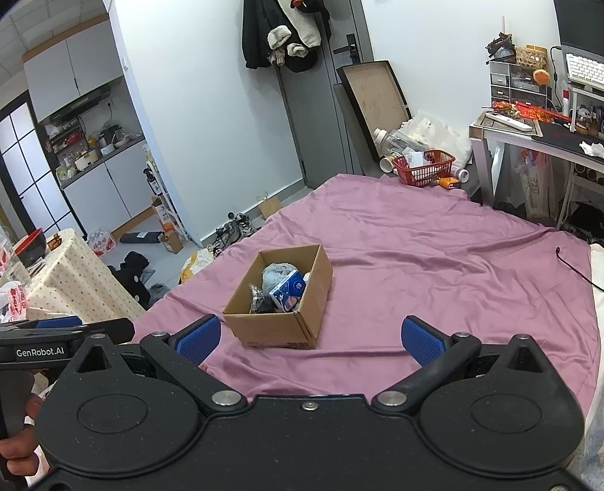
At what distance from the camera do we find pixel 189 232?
1856mm

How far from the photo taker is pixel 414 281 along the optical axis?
0.559 meters

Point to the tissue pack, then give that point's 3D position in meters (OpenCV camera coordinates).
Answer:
[289,289], at (-0.041, 0.078, 0.552)

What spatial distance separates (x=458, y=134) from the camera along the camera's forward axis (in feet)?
3.372

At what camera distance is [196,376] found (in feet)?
0.205

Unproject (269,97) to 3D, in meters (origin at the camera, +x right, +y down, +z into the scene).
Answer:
(-0.275, -1.037, 1.719)

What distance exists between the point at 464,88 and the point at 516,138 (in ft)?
1.820

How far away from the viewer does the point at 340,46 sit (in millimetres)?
1226

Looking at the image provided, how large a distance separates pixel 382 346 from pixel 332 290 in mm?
182

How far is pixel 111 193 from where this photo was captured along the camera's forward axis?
219.3cm

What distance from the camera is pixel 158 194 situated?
1.766 m

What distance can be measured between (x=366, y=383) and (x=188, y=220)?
1.612 meters

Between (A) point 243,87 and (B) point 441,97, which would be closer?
(B) point 441,97

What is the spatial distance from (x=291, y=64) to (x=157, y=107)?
0.804 metres

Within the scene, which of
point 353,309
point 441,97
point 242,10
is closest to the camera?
point 353,309

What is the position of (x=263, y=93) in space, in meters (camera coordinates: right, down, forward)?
(-0.312, -1.046, 1.678)

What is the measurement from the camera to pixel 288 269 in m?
0.614

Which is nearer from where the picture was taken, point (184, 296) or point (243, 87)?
point (184, 296)
